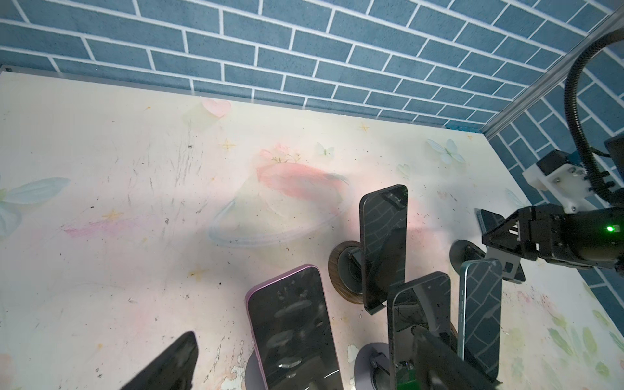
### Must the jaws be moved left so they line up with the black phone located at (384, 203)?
nope

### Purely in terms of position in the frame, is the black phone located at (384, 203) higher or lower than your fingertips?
higher

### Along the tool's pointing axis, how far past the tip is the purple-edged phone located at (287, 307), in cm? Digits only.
7

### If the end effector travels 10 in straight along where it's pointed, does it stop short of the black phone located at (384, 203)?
nope

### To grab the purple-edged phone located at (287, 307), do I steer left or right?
left

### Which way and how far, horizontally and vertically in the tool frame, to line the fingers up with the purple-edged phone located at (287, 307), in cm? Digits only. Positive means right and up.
[-1, -6]

